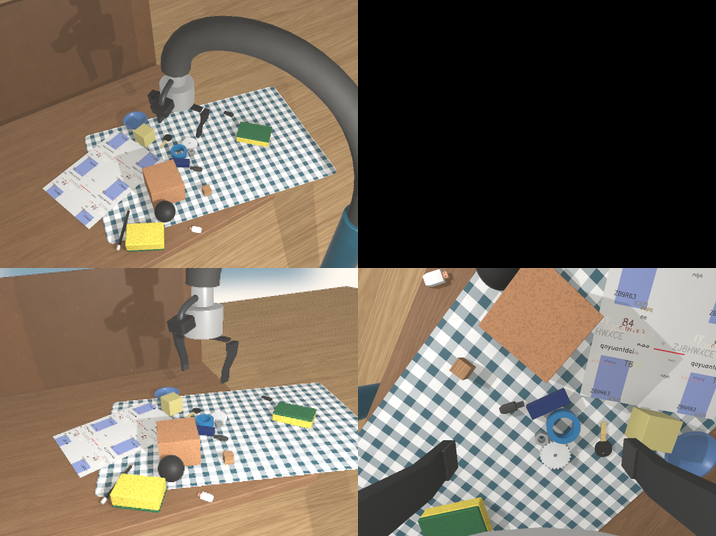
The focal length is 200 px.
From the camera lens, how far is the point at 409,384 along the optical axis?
0.293 metres

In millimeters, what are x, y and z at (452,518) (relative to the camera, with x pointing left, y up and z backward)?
(131, -181, -313)

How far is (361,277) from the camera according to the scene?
2.926 feet

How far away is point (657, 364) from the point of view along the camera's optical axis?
0.285 meters

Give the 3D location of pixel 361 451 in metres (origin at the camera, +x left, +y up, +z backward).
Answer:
(0.276, -0.078, -0.317)

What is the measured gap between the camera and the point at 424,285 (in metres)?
0.266

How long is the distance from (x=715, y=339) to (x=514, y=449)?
12.95 inches

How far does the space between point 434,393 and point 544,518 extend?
10.73 inches

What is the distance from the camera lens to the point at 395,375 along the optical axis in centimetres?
29.3

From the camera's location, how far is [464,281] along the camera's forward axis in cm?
26.5

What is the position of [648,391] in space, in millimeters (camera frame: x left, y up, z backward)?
(-165, 16, -294)

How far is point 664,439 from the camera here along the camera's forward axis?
26.2cm

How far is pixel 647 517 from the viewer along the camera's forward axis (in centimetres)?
34.7

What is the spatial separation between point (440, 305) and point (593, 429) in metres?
0.281

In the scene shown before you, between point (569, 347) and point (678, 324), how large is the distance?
0.177 meters

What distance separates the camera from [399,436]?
0.311m

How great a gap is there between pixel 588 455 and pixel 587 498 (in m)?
0.078

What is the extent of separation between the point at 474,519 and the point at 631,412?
0.293m
